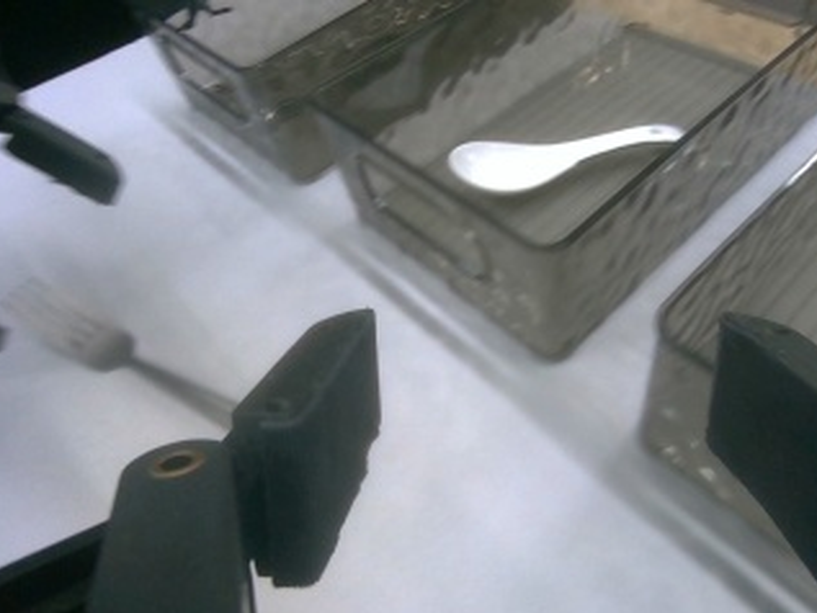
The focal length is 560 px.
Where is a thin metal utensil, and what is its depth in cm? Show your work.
Location: (83, 338)
Edges: (111, 370), (132, 334)
Span in the image = √((132 - 111)² + (370 - 334)²) = 42 px
True span ≈ 2.0 cm
Depth = focal length · true span / span in the image = 560 · 2.0 / 42 = 26.7 cm
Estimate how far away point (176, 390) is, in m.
0.258
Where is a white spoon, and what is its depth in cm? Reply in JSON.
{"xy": [503, 168], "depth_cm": 29.8}
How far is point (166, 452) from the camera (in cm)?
6.6
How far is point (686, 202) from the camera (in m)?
0.249
